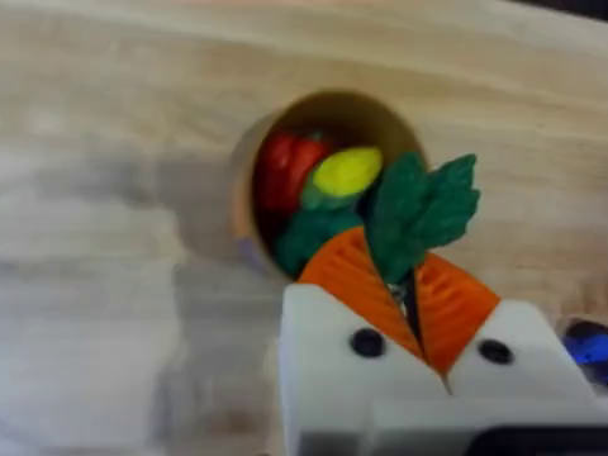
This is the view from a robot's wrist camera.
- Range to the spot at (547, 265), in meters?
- 0.495 m
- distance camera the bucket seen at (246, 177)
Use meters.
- 0.299 m
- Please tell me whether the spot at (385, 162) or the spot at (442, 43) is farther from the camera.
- The spot at (442, 43)
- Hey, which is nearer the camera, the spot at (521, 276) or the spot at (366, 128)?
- The spot at (366, 128)
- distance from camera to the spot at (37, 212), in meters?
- 0.332 m
